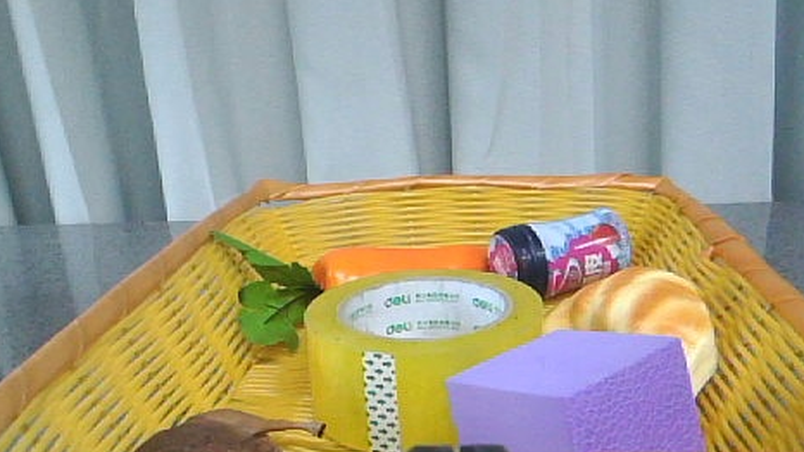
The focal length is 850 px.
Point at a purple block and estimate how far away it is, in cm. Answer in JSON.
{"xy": [568, 394], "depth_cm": 25.0}
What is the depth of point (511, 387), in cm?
26.9
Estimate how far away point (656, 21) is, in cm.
70.0
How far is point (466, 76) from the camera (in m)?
0.707
